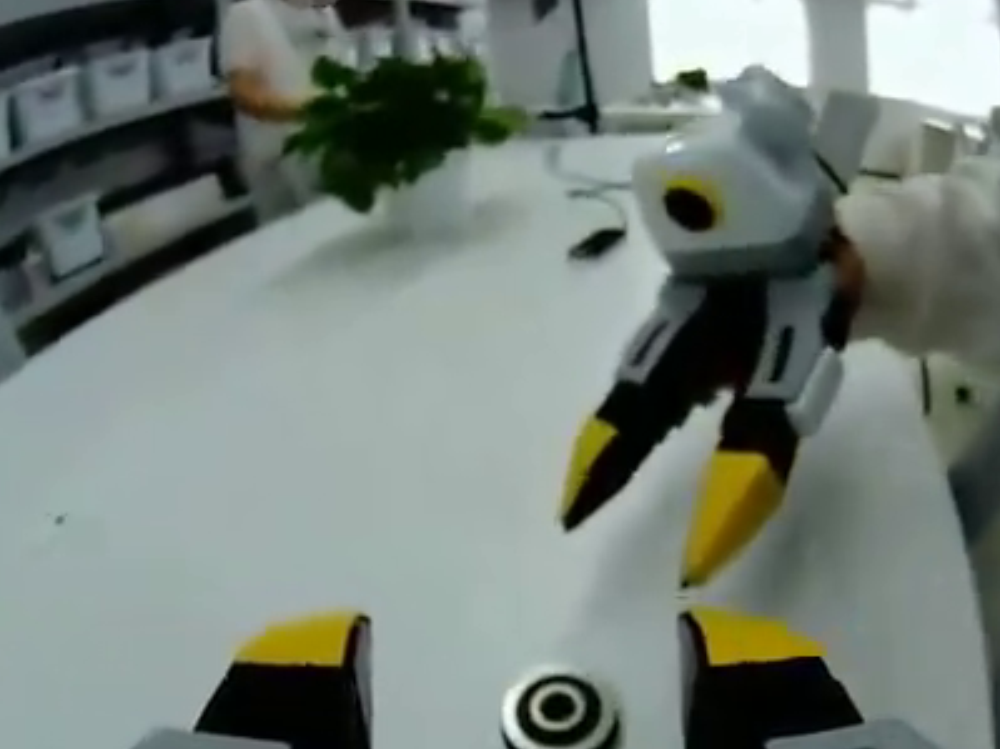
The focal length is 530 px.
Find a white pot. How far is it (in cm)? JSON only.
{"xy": [432, 206], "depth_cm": 76.7}
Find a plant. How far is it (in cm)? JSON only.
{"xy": [387, 123], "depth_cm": 65.7}
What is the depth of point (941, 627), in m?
0.166
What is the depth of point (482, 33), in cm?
392.0
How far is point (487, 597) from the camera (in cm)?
23.4
